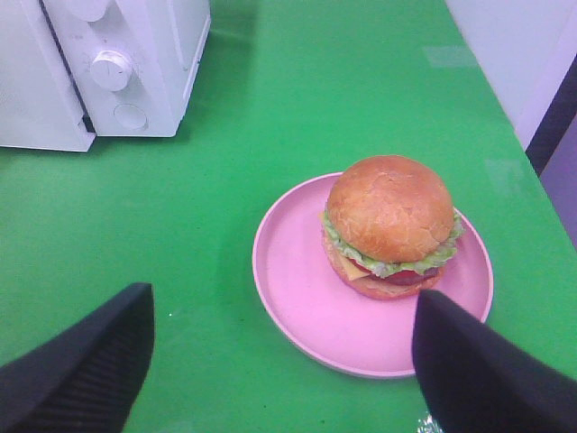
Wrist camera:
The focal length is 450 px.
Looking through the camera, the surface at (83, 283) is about 408 mm away.
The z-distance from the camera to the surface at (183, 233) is 445 mm.
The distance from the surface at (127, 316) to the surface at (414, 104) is 546 mm.
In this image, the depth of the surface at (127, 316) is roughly 93 mm.
